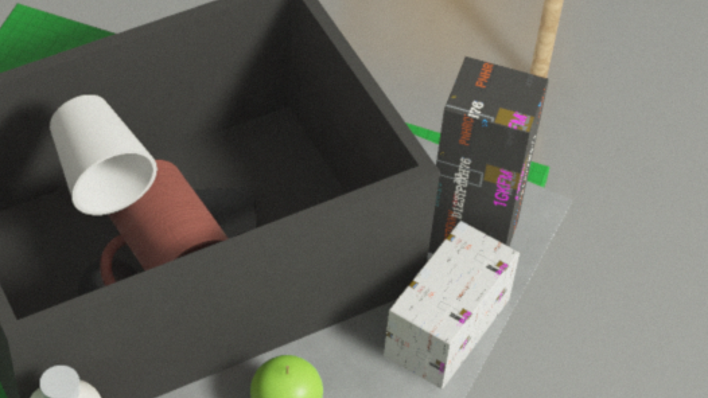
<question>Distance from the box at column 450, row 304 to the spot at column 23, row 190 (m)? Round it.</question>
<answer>About 0.4m</answer>
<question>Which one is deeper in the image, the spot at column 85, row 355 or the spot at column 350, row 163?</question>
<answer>The spot at column 350, row 163</answer>
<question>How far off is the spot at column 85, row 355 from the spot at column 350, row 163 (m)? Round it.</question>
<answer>About 0.3m</answer>
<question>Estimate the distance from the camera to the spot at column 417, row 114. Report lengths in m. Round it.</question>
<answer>About 2.6m</answer>
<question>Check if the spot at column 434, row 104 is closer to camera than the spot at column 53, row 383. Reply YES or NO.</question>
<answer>NO</answer>
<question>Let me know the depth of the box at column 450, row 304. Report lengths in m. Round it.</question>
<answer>About 1.4m</answer>
